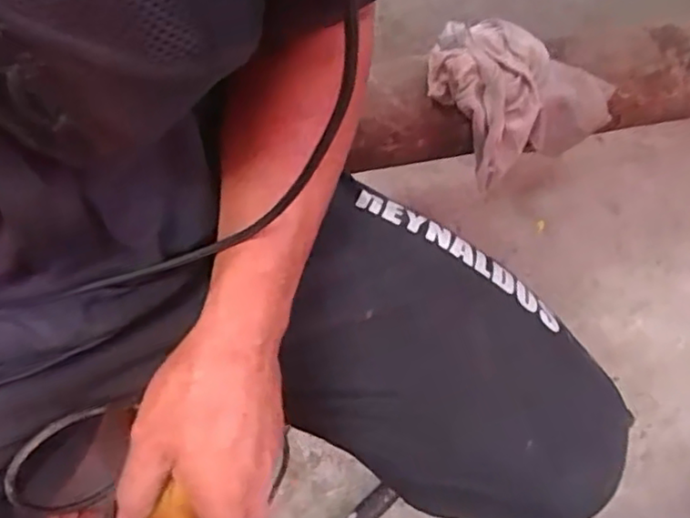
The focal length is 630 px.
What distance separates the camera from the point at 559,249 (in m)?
0.879

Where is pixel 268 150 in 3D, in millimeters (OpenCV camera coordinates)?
(-48, -68, 395)

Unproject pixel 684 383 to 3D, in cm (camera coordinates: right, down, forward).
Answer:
(42.0, 15.4, 78.9)

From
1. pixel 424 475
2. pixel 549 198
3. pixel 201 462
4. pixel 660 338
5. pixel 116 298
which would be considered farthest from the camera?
pixel 549 198

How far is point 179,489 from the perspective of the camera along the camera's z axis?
0.346 meters

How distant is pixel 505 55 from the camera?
2.048 ft

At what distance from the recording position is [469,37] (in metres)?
0.643

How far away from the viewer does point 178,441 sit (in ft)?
1.080

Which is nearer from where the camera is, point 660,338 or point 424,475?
point 424,475

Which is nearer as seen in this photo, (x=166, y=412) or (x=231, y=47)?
(x=231, y=47)

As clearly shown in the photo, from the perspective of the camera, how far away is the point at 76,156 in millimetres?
296

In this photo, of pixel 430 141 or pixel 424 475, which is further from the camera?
pixel 430 141

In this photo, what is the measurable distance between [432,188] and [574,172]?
207 millimetres

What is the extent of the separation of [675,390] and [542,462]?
44.1cm

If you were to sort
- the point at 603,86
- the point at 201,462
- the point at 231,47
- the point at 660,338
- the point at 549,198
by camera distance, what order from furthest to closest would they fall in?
the point at 549,198, the point at 660,338, the point at 603,86, the point at 201,462, the point at 231,47

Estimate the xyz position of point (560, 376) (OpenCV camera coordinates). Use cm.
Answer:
(15.2, 8.3, 44.9)

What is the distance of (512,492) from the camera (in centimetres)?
44.5

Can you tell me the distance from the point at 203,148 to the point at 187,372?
0.487ft

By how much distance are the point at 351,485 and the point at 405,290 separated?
0.380 metres

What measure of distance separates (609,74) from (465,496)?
1.523ft

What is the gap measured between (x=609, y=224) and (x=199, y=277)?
26.68 inches

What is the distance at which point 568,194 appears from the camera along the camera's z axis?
3.011ft

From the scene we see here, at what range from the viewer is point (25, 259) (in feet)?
1.161
